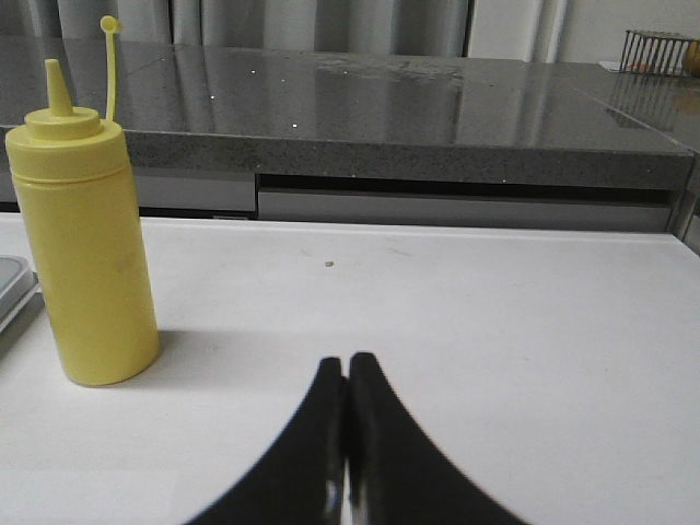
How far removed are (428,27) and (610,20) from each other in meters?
0.359

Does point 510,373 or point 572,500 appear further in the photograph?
point 510,373

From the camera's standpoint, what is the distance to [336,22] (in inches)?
43.69

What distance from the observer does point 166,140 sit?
544 millimetres

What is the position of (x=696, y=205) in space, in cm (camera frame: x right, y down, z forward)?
(36.5, -4.7, 56.9)

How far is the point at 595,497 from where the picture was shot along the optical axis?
0.969ft

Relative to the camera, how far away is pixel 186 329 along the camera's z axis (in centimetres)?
41.6

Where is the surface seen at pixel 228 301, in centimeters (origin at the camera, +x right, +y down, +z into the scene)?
(-10.0, 4.3, 45.2)

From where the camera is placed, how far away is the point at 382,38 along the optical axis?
1.105m

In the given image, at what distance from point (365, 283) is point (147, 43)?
0.832m

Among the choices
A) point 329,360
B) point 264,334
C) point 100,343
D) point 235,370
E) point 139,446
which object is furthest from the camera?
point 264,334

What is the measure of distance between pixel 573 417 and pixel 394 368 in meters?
0.120

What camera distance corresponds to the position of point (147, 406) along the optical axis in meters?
0.342

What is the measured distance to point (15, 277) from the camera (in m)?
0.406

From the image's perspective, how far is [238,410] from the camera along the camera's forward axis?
1.124 ft

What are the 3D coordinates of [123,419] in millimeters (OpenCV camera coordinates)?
(-137, 104, 332)

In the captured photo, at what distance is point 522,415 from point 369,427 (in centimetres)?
29.6

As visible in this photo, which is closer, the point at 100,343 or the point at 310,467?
the point at 310,467

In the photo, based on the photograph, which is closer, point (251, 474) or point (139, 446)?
point (251, 474)

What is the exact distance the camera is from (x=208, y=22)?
1074 mm

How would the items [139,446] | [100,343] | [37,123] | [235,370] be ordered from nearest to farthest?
1. [37,123]
2. [139,446]
3. [100,343]
4. [235,370]

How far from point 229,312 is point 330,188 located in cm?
20.9
